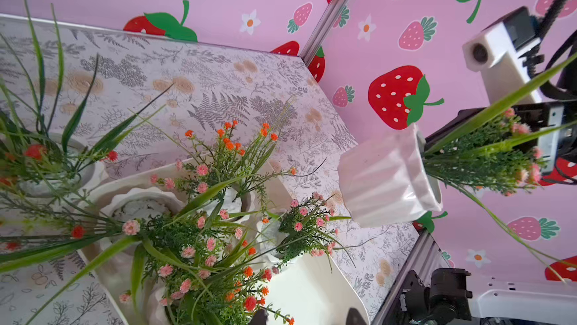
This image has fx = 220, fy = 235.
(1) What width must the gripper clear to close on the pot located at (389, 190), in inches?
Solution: 3.2 inches
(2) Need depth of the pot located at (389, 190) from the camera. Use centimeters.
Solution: 20.9 centimeters
